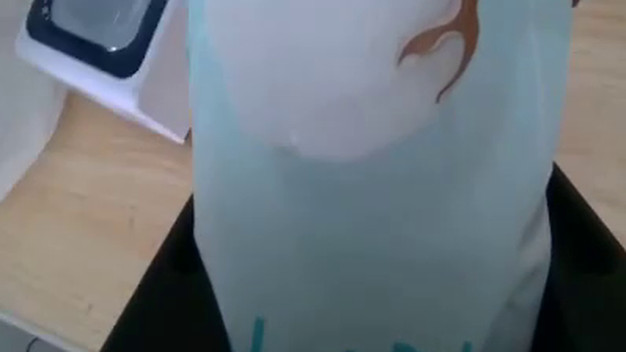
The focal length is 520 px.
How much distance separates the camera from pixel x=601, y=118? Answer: 23.4 cm
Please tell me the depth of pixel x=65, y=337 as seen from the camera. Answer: 27.7 cm
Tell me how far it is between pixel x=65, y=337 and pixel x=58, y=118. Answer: 13.0 cm
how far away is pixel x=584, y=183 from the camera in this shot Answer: 22.9 cm
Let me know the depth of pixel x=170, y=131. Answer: 26.6 cm
